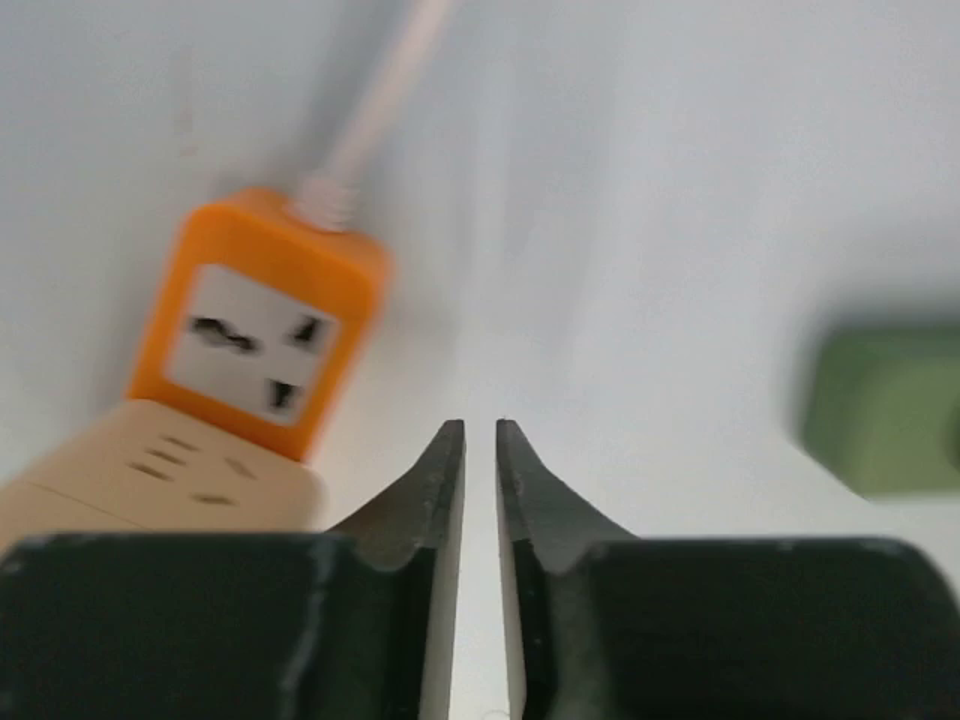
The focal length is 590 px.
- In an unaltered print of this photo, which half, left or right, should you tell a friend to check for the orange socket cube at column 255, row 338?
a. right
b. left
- b
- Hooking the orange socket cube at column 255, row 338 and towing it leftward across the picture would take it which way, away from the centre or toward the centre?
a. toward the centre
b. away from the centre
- b
